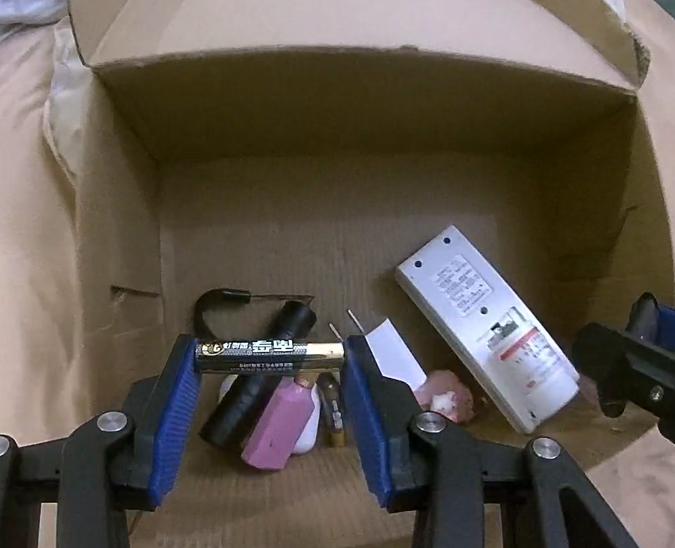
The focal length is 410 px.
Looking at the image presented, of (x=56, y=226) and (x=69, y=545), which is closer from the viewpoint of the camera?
(x=69, y=545)

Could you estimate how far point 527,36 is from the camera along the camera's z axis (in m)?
0.17

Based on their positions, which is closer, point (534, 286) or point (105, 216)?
point (105, 216)

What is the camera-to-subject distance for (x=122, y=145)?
0.495 feet

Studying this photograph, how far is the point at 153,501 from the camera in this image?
6.1cm

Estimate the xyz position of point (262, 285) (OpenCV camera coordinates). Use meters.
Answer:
(-0.042, 0.007, 0.223)

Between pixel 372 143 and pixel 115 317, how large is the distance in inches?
6.59

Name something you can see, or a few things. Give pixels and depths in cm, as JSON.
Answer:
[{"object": "pink bottle", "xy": [279, 422], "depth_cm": 18.2}, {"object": "black flashlight", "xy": [259, 386], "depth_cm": 18.7}, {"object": "white remote", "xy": [486, 327], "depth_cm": 20.8}, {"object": "open cardboard box", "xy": [368, 101], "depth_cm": 17.5}]

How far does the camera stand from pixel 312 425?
0.21m

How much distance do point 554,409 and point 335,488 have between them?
11.1 cm

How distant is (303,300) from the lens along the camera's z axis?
0.23 meters

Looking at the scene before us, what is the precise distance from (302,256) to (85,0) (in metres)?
0.17

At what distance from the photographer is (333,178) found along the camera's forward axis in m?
0.24

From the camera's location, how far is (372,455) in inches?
3.13

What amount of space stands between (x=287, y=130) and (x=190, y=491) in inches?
7.27

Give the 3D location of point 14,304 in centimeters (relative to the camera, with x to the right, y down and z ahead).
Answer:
(-21.0, 2.5, 20.5)

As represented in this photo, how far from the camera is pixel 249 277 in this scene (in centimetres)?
22.2
